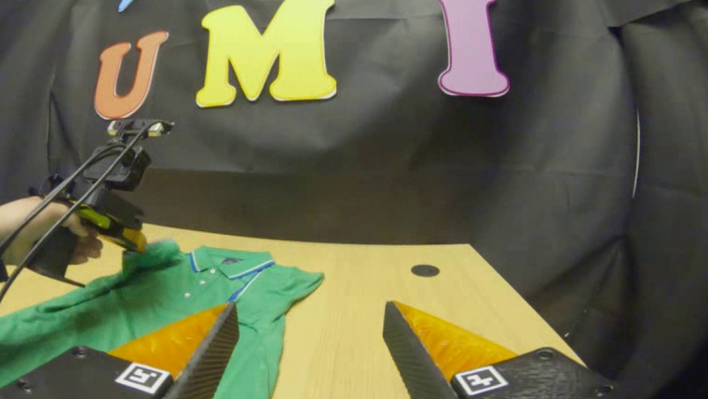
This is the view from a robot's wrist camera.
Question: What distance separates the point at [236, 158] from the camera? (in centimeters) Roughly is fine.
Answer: Approx. 61 cm

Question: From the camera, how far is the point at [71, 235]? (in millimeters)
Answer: Approx. 213 mm

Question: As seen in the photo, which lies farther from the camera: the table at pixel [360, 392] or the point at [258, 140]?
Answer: The point at [258, 140]

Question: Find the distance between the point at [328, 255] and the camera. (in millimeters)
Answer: Approx. 607 mm

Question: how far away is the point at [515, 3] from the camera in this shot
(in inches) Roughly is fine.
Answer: Approx. 18 in

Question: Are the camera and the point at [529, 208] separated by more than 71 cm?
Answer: No

